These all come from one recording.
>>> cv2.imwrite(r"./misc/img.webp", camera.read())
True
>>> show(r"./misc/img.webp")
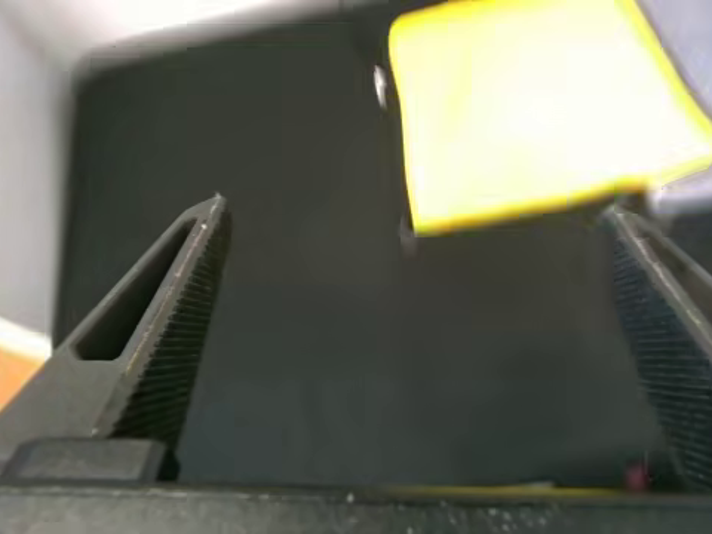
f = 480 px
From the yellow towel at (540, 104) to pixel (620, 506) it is fifty-three centimetres.
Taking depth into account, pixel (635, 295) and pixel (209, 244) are nine centimetres apart.
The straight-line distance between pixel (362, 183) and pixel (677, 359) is forty-four centimetres.
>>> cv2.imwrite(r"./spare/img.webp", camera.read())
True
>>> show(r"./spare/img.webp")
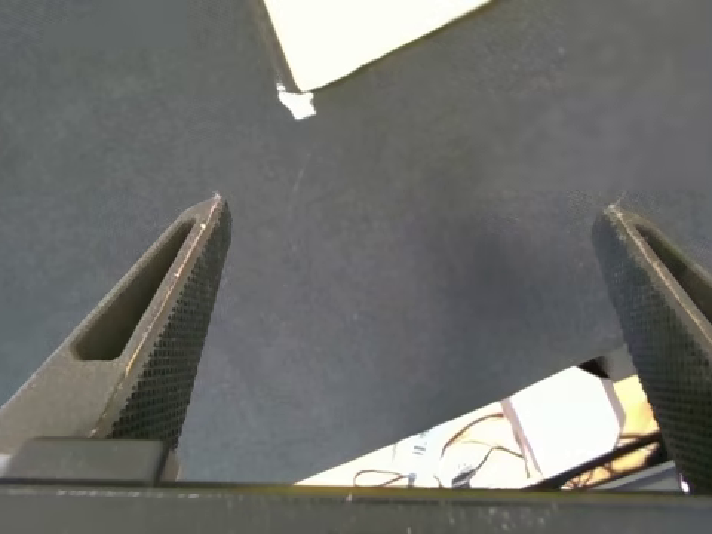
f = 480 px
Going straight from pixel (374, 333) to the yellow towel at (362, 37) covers seventeen centimetres.
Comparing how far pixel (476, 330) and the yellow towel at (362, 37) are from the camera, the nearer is the yellow towel at (362, 37).
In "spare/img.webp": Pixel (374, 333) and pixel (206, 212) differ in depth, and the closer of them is pixel (206, 212).
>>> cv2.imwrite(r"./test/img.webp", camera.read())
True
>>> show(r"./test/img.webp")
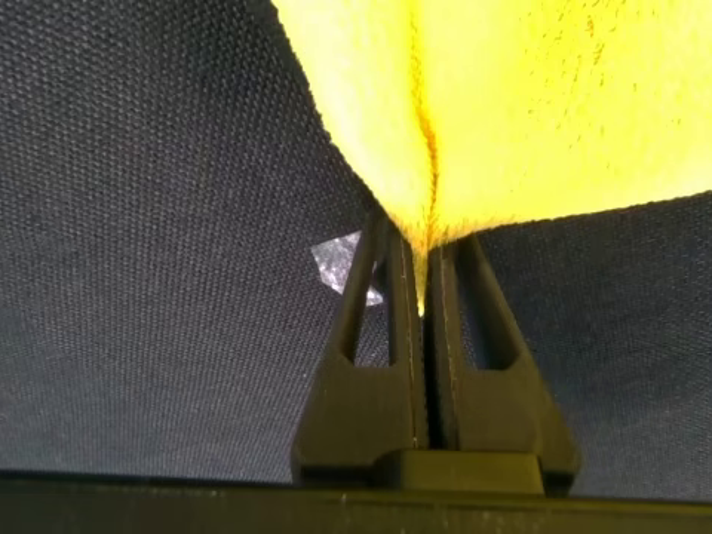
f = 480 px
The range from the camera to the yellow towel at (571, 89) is ten centimetres.
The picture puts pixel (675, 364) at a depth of fifteen centimetres.
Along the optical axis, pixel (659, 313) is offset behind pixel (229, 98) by three centimetres.
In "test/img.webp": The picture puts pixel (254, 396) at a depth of seventeen centimetres.
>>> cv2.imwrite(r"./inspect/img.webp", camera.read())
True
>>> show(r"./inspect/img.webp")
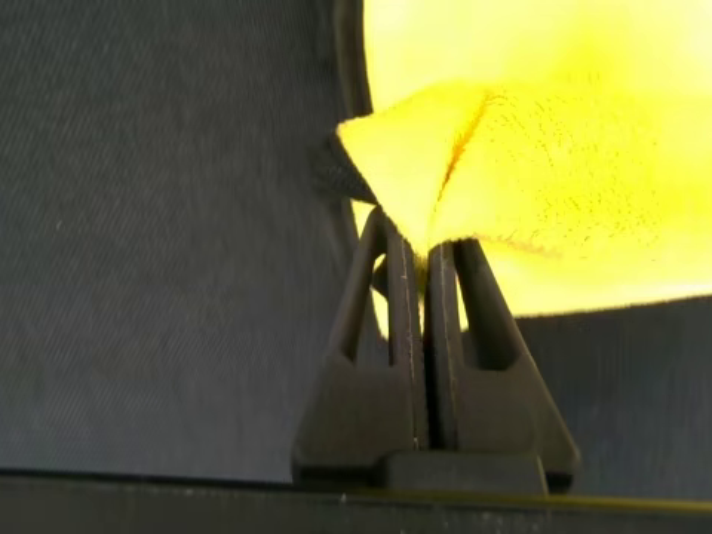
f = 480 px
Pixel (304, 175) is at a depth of seventeen centimetres.
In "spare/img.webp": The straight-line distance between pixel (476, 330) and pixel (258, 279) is fourteen centimetres.
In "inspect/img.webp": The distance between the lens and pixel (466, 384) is nine centimetres.
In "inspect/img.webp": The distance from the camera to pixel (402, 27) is fifteen centimetres.
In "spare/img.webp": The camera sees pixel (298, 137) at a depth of twenty-eight centimetres.
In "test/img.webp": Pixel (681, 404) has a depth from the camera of sixteen centimetres.
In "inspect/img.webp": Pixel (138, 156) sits seventeen centimetres from the camera.
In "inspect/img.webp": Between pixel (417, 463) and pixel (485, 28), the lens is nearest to pixel (417, 463).
